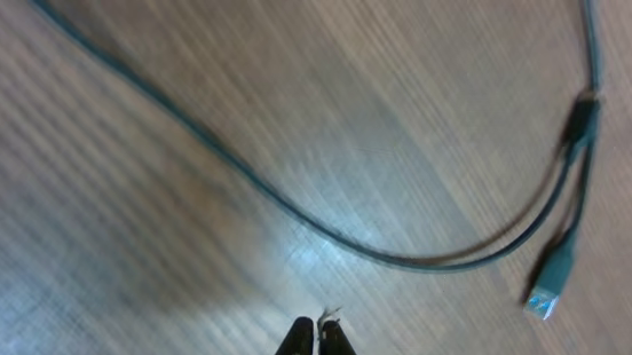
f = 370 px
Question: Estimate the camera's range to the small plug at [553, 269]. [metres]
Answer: 0.209

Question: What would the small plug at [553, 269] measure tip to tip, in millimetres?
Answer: 48

